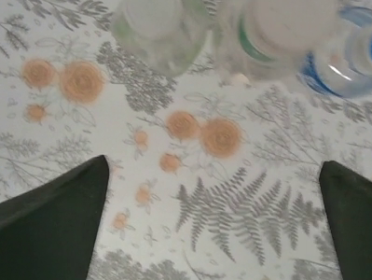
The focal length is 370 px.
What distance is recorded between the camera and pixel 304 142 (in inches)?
14.39

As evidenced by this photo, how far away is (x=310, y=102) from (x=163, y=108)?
147mm

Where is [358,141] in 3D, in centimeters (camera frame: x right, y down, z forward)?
(17.8, 0.2, 36.3)

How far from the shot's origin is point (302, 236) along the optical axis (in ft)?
1.24

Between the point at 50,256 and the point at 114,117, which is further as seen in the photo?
the point at 114,117

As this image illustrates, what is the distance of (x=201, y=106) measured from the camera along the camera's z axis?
0.36 meters

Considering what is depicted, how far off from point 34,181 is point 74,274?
0.28 m

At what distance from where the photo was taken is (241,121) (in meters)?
0.36

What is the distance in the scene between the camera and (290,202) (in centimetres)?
37.5

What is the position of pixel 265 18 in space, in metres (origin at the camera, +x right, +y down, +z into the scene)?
(0.035, -0.053, 0.156)

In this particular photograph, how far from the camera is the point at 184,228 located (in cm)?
38.2

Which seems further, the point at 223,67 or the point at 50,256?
the point at 223,67

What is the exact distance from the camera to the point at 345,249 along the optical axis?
0.388 feet

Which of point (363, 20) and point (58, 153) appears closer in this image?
point (363, 20)

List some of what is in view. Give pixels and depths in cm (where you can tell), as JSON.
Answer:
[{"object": "blue-labelled bottle", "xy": [342, 71], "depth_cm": 23.1}, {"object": "green-and-white label", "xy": [252, 43]}, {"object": "green-tinted bottle", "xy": [158, 23]}]

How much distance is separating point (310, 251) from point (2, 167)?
12.74 inches

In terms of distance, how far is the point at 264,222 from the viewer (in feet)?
1.24

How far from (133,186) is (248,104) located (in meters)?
0.14
